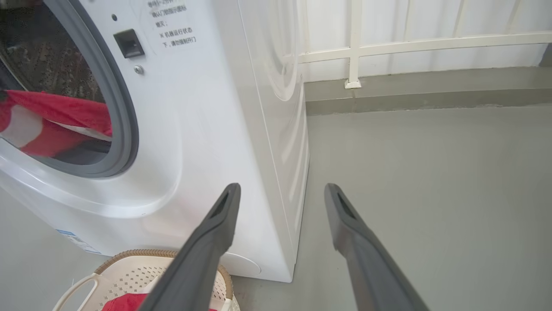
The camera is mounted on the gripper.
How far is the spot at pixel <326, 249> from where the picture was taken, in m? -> Roughly 0.520 m.
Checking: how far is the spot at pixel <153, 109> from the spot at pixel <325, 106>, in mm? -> roughly 917 mm
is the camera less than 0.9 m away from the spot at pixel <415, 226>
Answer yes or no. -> yes
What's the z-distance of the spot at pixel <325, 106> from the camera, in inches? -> It's roughly 40.5 in from the lens.
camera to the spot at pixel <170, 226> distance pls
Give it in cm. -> I'd say 36.6 cm.
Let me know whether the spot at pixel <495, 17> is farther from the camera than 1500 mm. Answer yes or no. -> no
